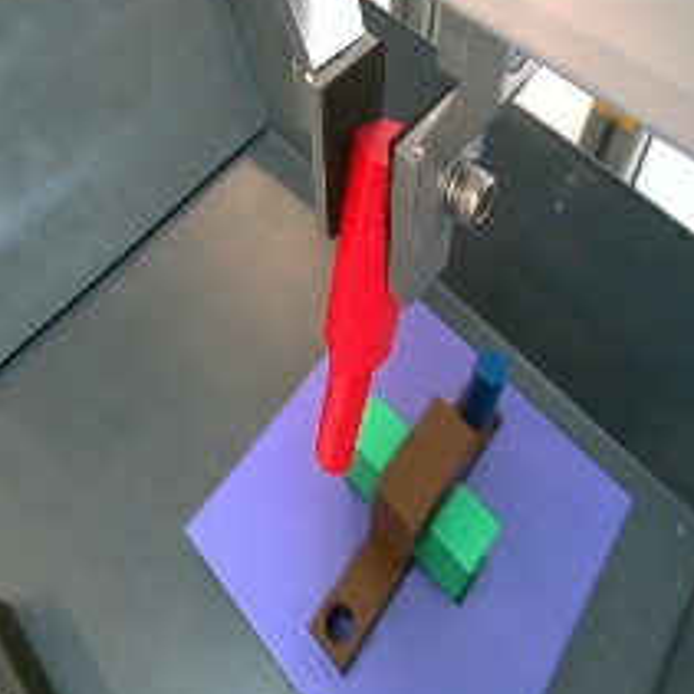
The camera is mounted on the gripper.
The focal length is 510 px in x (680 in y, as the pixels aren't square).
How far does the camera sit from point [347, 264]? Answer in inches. 6.4
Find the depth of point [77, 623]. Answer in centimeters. 38.6
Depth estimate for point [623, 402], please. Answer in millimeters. 432
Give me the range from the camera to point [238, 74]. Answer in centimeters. 57.4
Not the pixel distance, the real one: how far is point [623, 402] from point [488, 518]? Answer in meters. 0.197
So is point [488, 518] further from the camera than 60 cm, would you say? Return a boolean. False
